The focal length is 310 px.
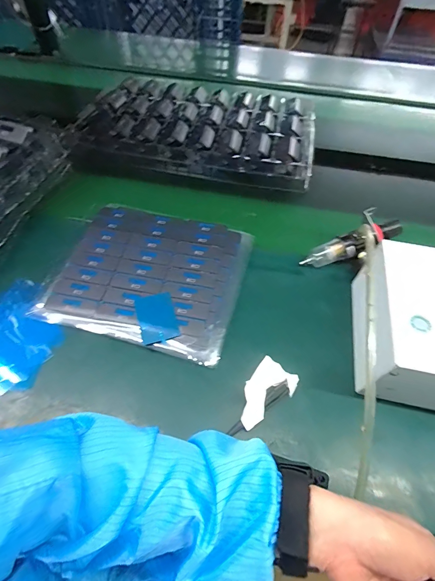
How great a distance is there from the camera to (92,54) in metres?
1.119

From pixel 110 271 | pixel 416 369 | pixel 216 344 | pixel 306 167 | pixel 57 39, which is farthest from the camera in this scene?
pixel 57 39

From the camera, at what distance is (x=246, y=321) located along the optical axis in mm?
430

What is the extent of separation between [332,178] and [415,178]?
17.3 cm

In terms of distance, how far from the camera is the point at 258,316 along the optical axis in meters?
0.439

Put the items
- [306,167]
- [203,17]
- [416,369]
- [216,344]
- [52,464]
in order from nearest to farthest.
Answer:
[52,464] → [416,369] → [216,344] → [306,167] → [203,17]

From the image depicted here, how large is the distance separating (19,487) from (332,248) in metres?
0.449

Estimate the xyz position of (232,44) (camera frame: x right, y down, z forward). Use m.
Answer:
(0.060, -0.963, 1.205)

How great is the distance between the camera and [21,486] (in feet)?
0.622

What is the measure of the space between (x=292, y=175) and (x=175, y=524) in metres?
0.587

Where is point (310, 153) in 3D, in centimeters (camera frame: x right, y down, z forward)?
(19.3, -28.4, 63.8)

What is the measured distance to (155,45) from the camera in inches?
47.42

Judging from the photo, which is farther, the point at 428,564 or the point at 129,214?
the point at 129,214

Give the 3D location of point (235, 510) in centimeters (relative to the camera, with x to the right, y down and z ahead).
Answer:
(1.3, 16.1, 22.6)

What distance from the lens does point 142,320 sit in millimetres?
411

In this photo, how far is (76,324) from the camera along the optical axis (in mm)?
412

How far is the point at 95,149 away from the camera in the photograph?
642 millimetres

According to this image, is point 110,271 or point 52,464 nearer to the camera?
point 52,464

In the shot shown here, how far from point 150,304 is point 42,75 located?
3.156 ft

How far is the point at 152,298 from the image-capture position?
0.431 metres

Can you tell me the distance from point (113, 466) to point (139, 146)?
587 mm
